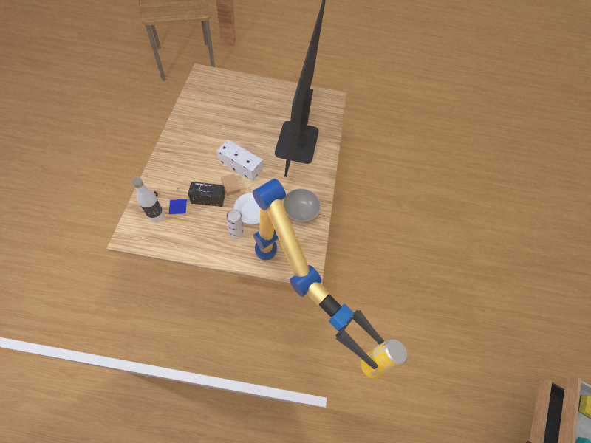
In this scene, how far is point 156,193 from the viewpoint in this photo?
1.310m

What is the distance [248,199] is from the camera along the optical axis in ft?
4.386

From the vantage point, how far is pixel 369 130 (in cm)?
249.7

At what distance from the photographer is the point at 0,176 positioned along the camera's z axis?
2.031 m

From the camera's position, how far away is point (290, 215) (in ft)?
4.320

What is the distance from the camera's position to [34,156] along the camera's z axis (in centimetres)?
211.9

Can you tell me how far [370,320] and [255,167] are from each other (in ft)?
3.522

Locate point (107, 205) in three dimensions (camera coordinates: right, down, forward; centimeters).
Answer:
(-113.2, -9.6, 200.7)

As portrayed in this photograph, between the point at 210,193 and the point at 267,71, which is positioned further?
the point at 267,71

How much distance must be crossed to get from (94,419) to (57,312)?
0.562 meters

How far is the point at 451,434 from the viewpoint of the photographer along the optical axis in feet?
5.272

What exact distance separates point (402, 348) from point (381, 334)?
102.0cm

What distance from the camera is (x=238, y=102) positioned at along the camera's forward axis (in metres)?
1.595

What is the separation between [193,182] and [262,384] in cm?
103.8

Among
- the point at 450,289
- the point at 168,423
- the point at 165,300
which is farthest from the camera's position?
the point at 450,289

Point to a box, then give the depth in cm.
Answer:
(230,184), 134.5 cm

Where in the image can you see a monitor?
[312, 134]

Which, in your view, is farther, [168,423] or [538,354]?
[538,354]

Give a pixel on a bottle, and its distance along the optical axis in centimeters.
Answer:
(148, 201), 114.0 centimeters

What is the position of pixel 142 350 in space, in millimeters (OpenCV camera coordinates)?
(-761, 640, 1654)

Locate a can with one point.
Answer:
[385,358]
